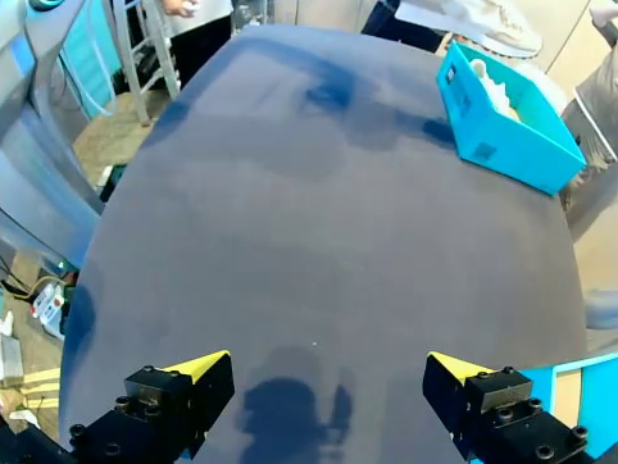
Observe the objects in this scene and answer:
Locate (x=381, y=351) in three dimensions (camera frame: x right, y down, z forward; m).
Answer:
(0.090, 0.149, 0.305)

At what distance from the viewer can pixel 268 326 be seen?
316 millimetres

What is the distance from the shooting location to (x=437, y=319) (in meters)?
0.325

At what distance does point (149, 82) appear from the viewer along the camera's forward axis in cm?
156.4

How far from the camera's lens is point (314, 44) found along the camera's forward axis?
680mm

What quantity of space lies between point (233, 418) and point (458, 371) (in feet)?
0.942

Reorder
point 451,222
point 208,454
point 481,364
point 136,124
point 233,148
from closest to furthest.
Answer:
1. point 208,454
2. point 481,364
3. point 451,222
4. point 233,148
5. point 136,124

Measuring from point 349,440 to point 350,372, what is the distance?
3.54 inches

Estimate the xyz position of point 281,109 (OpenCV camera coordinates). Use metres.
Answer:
(-0.058, -0.248, 0.505)

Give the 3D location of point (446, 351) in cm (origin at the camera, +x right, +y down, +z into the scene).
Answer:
(18.6, 16.0, 30.5)

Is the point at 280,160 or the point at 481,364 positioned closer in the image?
the point at 481,364

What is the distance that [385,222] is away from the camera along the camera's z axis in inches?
15.45

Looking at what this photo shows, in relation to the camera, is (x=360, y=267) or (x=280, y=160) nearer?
(x=360, y=267)

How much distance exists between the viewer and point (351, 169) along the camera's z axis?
1.431ft

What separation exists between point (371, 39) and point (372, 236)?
77.8 cm

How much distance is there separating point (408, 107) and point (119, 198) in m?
0.619

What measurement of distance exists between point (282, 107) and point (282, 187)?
0.695 ft

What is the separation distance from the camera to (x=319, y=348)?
30.6cm

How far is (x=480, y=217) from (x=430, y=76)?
495 mm

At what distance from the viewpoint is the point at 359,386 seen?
11.20 inches

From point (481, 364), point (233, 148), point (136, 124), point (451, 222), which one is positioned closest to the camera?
point (481, 364)

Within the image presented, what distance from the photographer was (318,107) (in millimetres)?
514

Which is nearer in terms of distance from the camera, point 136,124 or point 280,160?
point 280,160
